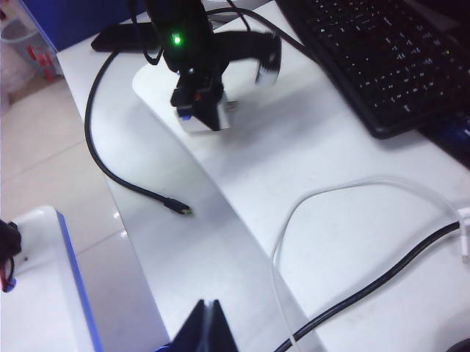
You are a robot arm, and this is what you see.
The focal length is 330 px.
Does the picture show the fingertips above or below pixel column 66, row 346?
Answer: above
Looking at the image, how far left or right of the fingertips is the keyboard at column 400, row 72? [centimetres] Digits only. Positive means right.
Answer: +20.1
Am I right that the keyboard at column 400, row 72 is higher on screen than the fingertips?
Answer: yes
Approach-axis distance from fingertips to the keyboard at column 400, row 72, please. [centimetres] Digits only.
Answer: 36.1
